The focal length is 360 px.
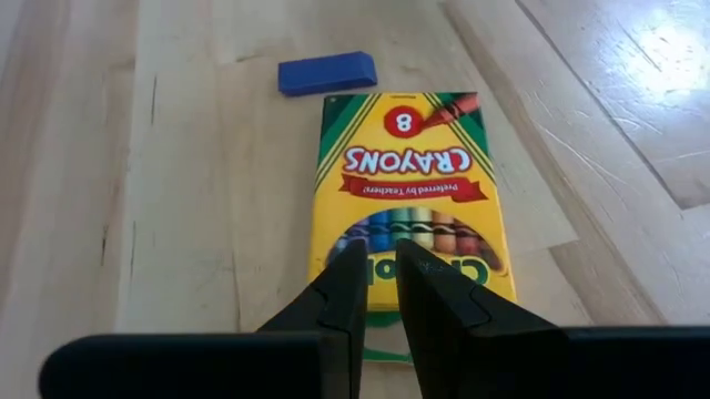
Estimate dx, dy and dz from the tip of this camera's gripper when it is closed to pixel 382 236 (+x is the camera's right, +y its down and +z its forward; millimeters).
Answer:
(0, -5, 23)

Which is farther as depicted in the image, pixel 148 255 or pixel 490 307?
pixel 148 255

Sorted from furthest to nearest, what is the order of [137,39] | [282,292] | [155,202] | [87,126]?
[137,39] → [87,126] → [155,202] → [282,292]

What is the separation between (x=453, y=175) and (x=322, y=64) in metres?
0.09

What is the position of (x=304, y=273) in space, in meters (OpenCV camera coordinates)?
(-0.018, 0.029, 0.139)

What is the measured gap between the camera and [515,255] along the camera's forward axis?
136 millimetres

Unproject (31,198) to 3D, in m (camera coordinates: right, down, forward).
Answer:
(-0.147, 0.000, 0.164)

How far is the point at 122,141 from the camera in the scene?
17.7 cm

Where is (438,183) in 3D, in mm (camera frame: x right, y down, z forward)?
(34, -6, 142)

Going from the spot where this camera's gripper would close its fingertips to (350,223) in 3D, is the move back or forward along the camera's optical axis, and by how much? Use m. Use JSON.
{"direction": "forward", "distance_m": 0.026}

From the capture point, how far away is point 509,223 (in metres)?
0.14

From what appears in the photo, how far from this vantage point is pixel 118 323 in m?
0.13

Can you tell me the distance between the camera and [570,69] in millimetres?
181

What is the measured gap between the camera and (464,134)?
6.02 inches

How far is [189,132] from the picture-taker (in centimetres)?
17.7

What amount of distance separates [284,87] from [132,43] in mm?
111

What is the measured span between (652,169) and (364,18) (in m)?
0.16

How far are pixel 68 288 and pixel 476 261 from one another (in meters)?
0.16

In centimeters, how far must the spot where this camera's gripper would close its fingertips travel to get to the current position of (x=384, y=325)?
2.9

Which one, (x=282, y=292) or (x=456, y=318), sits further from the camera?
(x=282, y=292)

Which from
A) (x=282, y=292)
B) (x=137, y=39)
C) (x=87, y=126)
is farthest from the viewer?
(x=137, y=39)

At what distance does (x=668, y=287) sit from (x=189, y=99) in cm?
22.3

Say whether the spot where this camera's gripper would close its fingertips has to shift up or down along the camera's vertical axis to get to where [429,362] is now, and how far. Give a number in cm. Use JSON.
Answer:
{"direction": "down", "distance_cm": 1.7}

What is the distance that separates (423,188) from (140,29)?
0.670 ft

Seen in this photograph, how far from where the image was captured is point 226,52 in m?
0.20

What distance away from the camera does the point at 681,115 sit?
0.533ft

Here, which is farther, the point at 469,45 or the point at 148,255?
the point at 469,45
